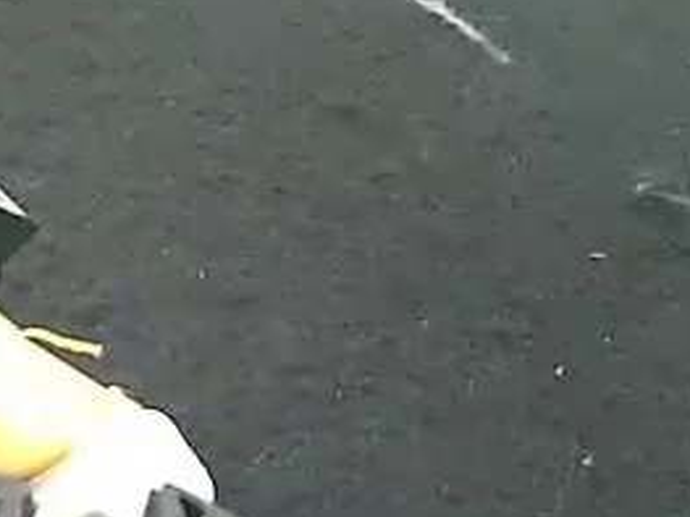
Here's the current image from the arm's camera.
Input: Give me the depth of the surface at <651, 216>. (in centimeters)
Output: Looks like 31.1 cm.
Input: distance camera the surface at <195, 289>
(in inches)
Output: Depth: 10.3 in.
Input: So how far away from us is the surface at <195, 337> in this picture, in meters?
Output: Maybe 0.253 m.
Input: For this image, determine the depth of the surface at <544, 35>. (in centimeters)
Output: Roughly 34.9 cm from the viewpoint.
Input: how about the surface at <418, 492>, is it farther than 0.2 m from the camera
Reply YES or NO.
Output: YES
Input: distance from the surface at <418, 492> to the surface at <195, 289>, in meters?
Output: They're about 0.065 m apart.
